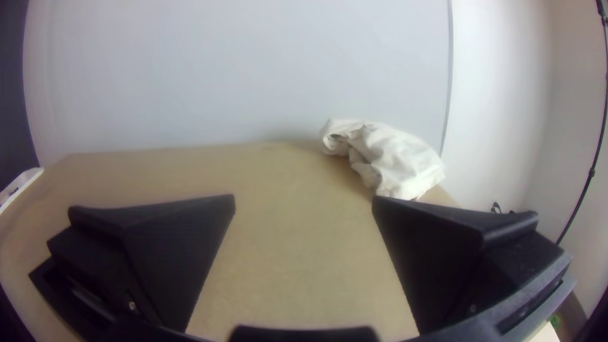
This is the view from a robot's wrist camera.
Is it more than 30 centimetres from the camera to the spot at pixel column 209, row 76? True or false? True
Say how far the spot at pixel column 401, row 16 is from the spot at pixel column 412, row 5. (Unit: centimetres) That's roughly 6.2 centimetres.
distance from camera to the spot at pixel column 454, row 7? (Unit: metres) Estimated at 0.477 metres.
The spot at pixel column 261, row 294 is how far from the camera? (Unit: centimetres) 19.6 centimetres.
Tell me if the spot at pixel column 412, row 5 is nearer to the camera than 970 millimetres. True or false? True
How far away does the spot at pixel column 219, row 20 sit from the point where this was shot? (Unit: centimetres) Close to 50.2 centimetres.
